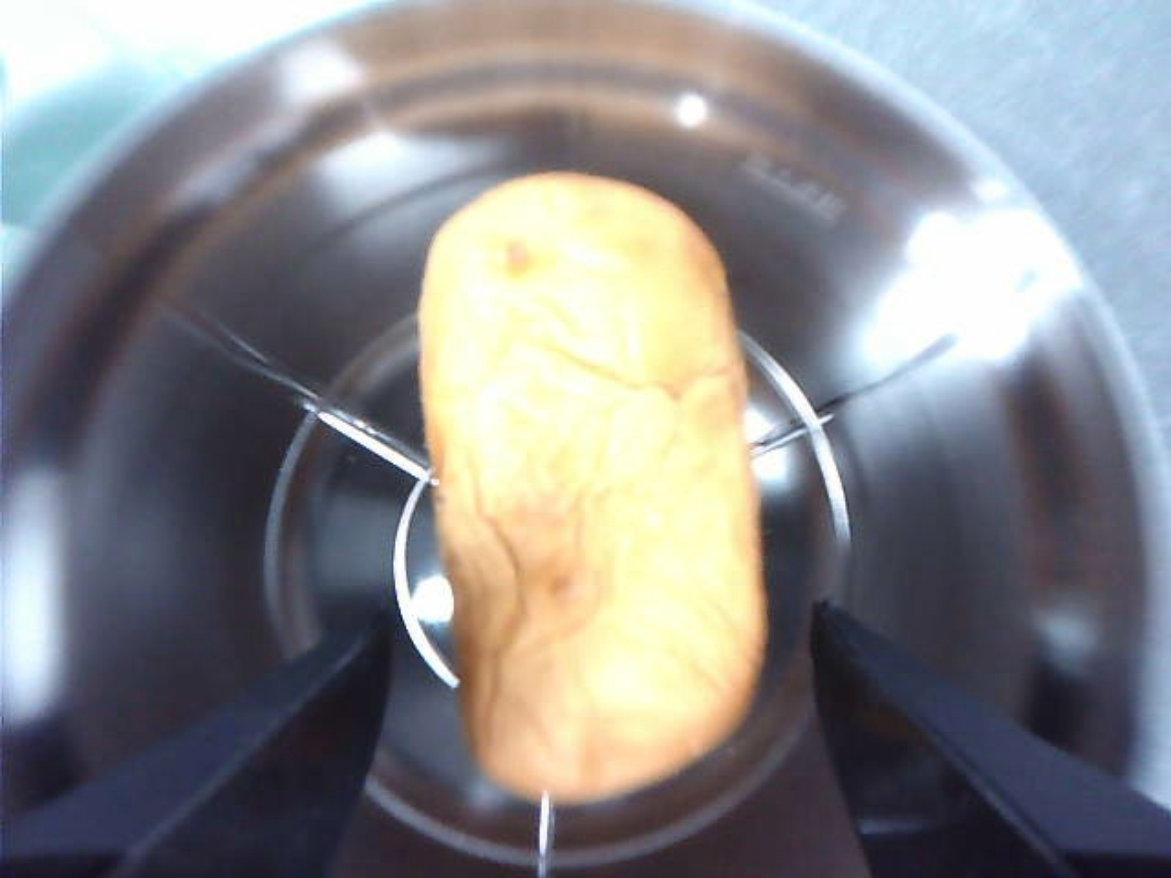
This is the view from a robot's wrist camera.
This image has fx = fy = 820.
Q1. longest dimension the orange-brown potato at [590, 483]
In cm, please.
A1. approximately 8.5 cm

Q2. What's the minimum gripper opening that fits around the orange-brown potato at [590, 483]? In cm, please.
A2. approximately 4.4 cm

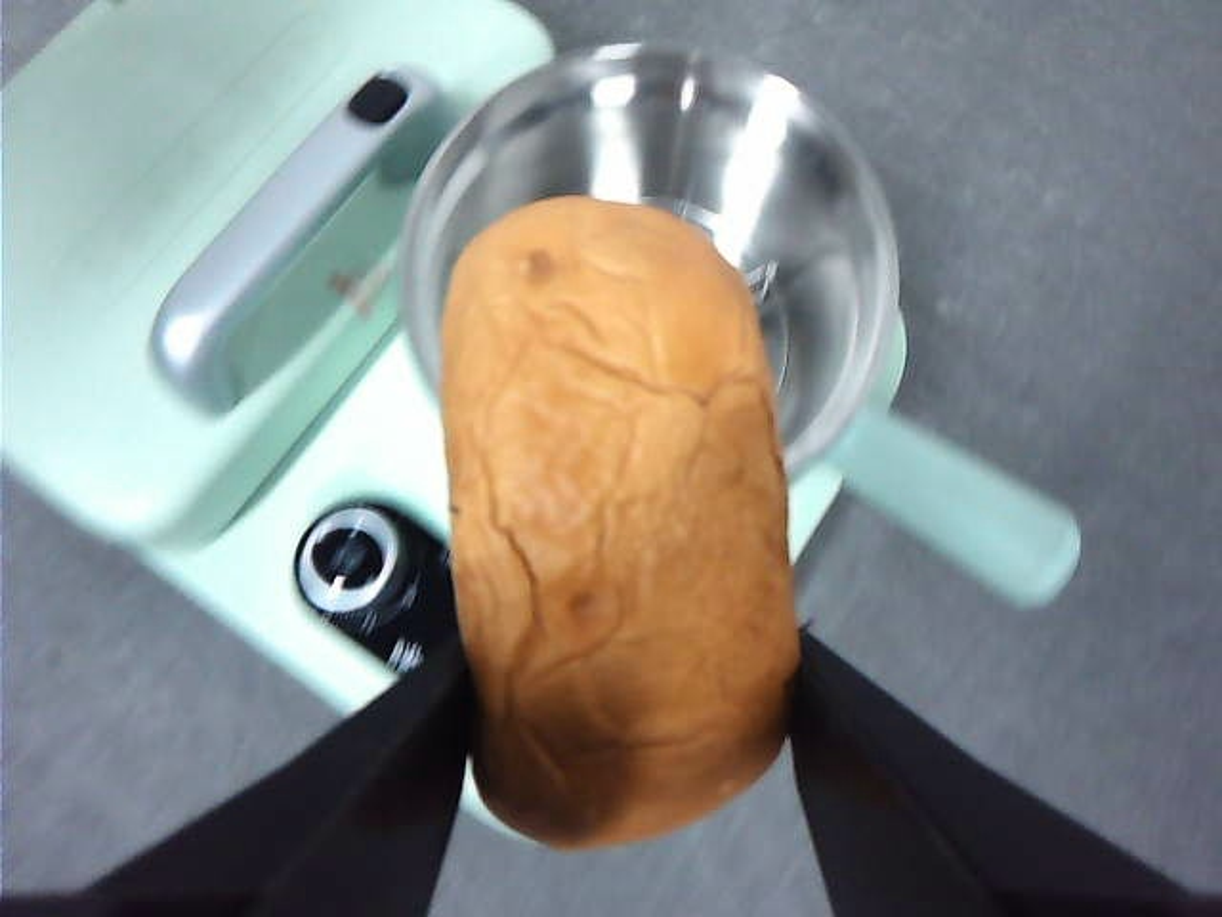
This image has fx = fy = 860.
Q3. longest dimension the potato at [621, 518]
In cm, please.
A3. approximately 8.1 cm

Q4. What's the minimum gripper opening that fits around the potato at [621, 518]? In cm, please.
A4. approximately 4.3 cm

